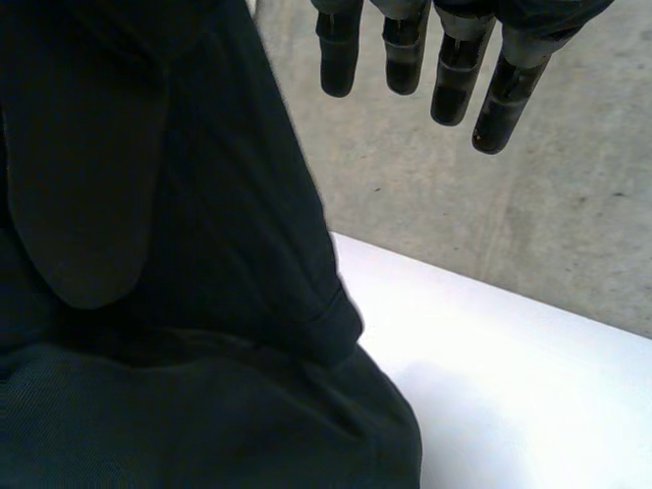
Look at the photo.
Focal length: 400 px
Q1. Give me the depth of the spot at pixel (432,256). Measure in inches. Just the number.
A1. 26.2

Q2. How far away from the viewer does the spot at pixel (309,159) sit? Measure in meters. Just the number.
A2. 0.801

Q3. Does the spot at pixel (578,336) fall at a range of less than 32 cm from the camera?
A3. No.

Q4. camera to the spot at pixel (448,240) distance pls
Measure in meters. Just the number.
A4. 0.647

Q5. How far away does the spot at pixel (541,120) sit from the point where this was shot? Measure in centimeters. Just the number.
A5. 54.6

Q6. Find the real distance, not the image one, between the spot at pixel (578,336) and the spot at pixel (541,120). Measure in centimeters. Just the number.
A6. 28.9

